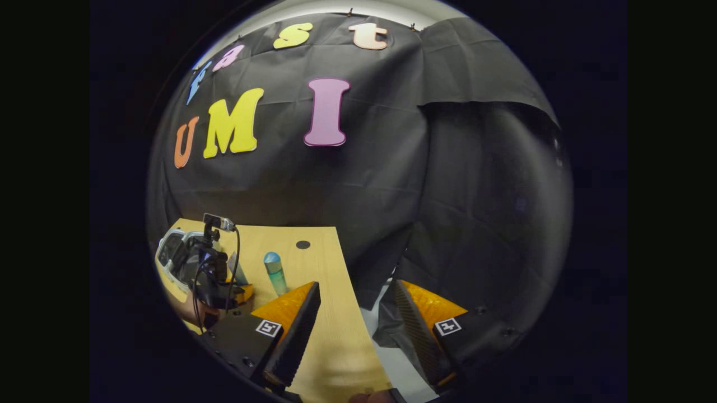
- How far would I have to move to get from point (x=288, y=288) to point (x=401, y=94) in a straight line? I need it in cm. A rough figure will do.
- 94 centimeters
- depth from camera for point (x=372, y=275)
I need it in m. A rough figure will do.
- 1.05 meters
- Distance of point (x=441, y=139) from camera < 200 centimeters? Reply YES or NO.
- YES
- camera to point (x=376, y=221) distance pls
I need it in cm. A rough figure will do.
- 87 centimeters
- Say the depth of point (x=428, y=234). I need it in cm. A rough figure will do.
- 82 centimeters
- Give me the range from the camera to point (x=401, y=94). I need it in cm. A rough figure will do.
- 62 centimeters
